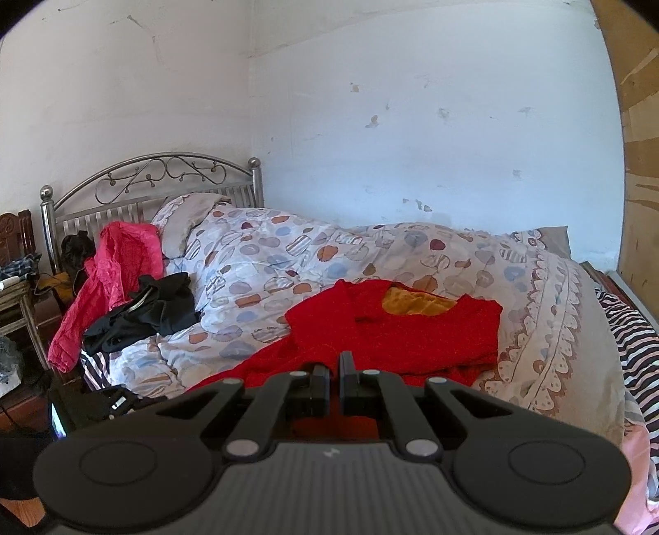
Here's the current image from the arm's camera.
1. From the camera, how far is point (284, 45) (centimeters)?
163.7 cm
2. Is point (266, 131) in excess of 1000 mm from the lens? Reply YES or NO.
YES
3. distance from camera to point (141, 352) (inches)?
23.2 in
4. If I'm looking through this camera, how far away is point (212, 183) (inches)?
70.7 in
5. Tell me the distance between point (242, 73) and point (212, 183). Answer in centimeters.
93.8 cm
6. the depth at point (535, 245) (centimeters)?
103.7 cm
